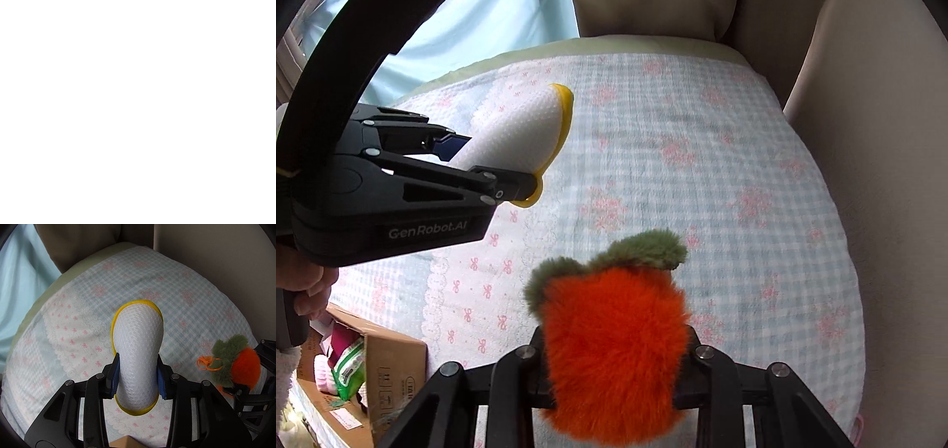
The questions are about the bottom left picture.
(1) the point at (124,250) or the checked bedspread at (181,296) nearer to camera
Solution: checked bedspread at (181,296)
(2) The point at (63,376) vs the point at (90,290): is the first one nearer the camera? (Y/N)
Solution: Y
(3) How far off is the point at (67,324) from whoever took this picture, in mm?
Solution: 266
